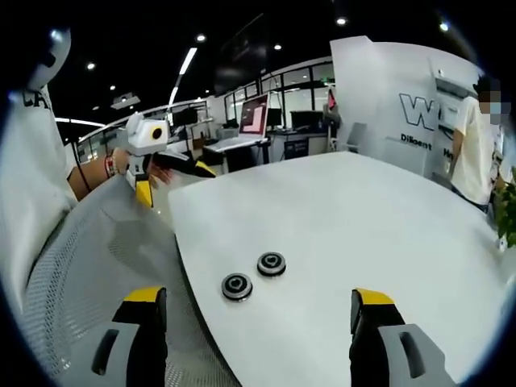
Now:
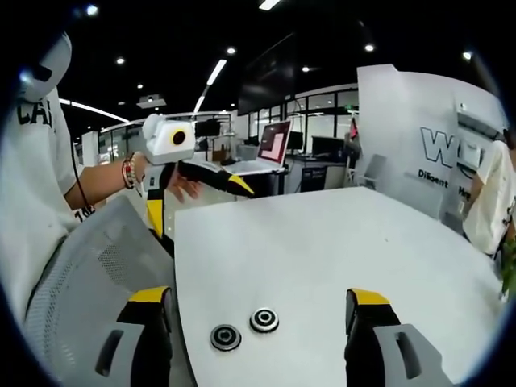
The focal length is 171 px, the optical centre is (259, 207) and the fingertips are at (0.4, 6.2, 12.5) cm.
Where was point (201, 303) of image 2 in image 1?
[207, 259]
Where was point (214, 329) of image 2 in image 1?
[225, 279]
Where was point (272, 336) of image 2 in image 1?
[280, 280]
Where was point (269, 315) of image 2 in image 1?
[276, 258]
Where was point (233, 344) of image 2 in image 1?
[245, 291]
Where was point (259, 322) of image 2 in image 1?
[266, 265]
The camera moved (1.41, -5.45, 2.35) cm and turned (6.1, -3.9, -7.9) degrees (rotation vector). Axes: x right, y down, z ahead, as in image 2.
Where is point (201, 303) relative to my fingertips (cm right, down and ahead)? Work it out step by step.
In image 1: (207, 259)
Lens distortion: too large to triangulate
Depth: about 25.2 cm
Right of the camera: about -9.9 cm
Down from the camera: about 16.6 cm
From the fingertips = (right, down, depth) - fingertips = (-9.9, 16.6, 25.2) - (0.4, 6.2, 12.5) = (-10.3, 10.4, 12.7) cm
Between the fingers? no
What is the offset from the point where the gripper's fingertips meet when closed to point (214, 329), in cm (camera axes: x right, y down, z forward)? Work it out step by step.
In image 1: (225, 279)
Lens distortion: too large to triangulate
Depth: about 19.3 cm
Right of the camera: about -6.3 cm
Down from the camera: about 17.3 cm
From the fingertips = (right, down, depth) - fingertips = (-6.3, 17.3, 19.3) - (0.4, 6.2, 12.5) = (-6.7, 11.1, 6.8) cm
Between the fingers? no
